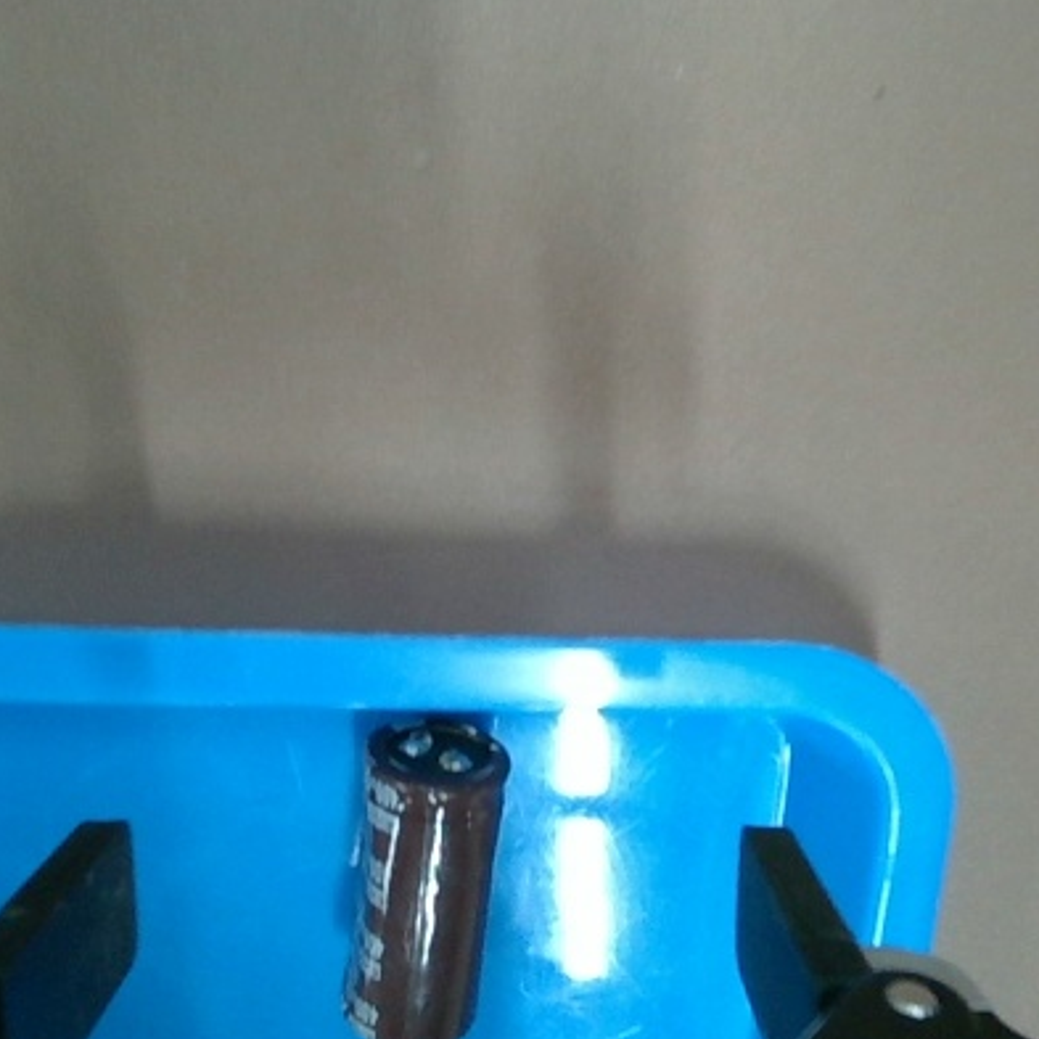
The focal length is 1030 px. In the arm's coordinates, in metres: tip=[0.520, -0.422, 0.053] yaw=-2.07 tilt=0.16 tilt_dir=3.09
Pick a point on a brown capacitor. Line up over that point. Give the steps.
Brown capacitor: pixel (434, 775)
Going straight down, the gripper lands at: (434, 787)
Gap right in the picture ≈ 0.000 m
Gap up in the picture ≈ 0.001 m
Picture right, in the arm's axes = (cos(yaw), sin(yaw)) = (cos(-2.07), sin(-2.07)) = (-0.479, -0.878)
Picture up, in the arm's axes = (-sin(yaw), cos(yaw)) = (0.878, -0.479)
Move = gap right × picture right + gap up × picture up = 0.000 × (-0.479, -0.878) + 0.001 × (0.878, -0.479) = (0.001, 0.000) m
Target = tip + move = (0.520, -0.422) + (0.001, 0.000) = (0.521, -0.422) m
Length of the move = √(0.001² + 0.000²) = 0.001 m
Lined up before moving (within 0.02 m)? 0.001 < 0.02, so yes
